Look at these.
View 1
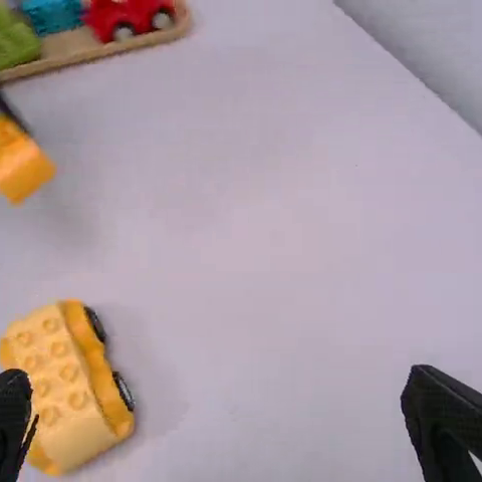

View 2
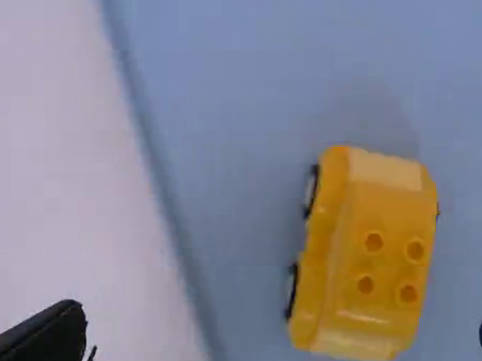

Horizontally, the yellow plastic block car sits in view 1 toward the left.
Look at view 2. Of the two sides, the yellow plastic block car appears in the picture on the right.
